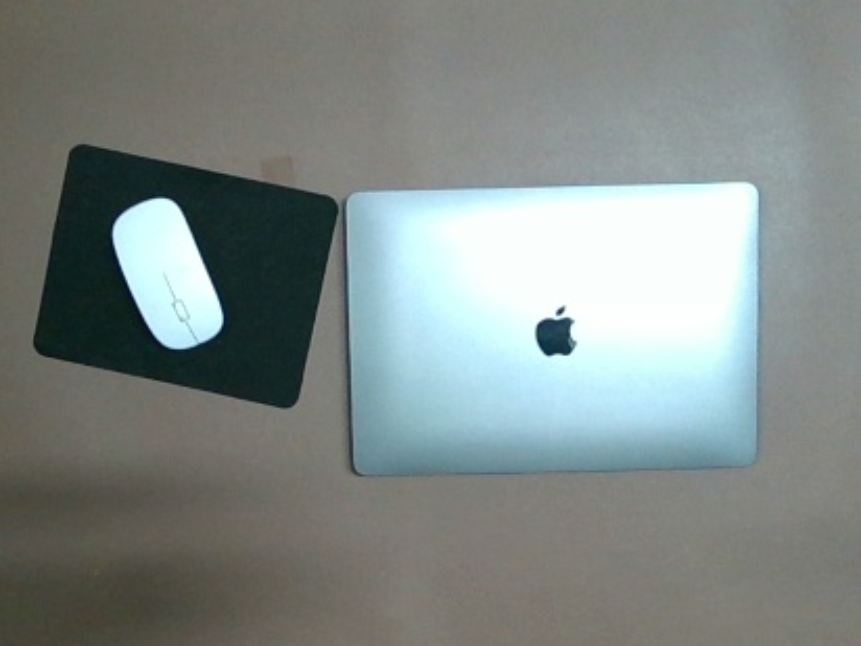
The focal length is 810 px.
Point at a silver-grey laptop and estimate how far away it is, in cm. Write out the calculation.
Location: (540, 329)
Endpoints: (350, 333), (757, 324)
Size in pixels = sqrt((757 - 350)^2 + (333 - 324)^2) = 407 px
Real size: about 30.3 cm
Depth = focal length * real size / size in pixels = 810 * 30.3 / 407 = 60.3 cm
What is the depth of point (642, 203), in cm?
59.6
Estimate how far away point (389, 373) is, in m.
0.61
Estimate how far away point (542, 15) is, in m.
0.59
